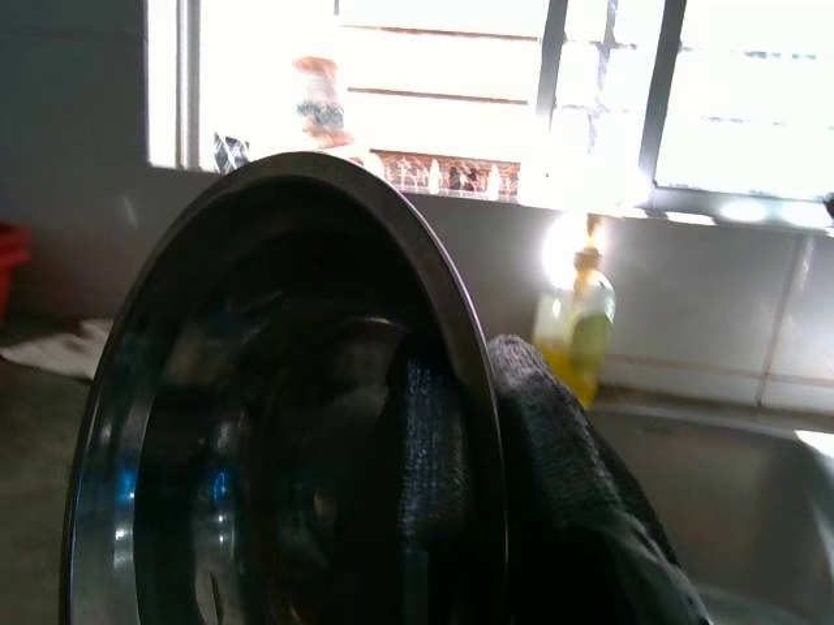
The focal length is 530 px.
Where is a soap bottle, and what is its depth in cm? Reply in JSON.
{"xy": [575, 315], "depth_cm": 50.1}
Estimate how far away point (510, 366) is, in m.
0.079
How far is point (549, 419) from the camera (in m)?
0.067
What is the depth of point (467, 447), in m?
0.068
